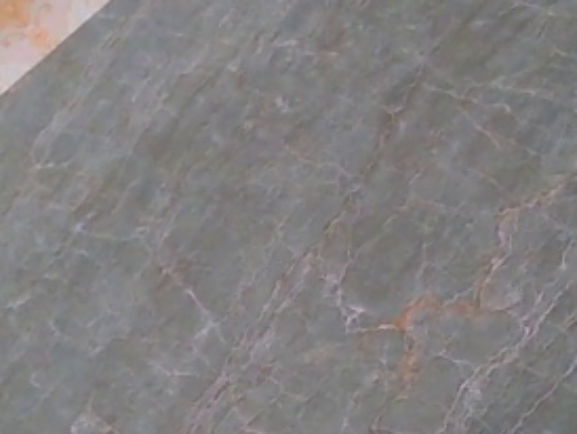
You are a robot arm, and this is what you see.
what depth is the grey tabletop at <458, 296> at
Close to 28.1 cm.
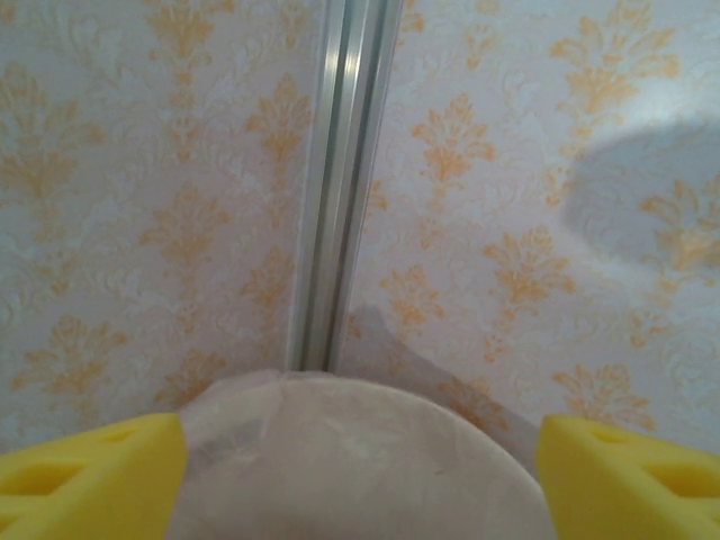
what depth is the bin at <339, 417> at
Close to 31.3 cm.
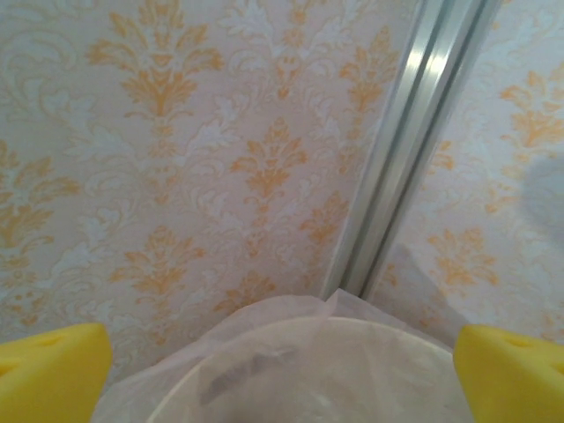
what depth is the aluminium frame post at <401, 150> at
Close to 26.7 cm.
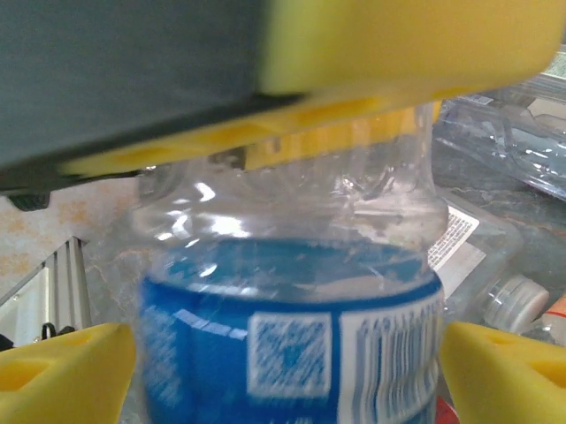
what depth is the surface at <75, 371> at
Close to 6.9 cm.
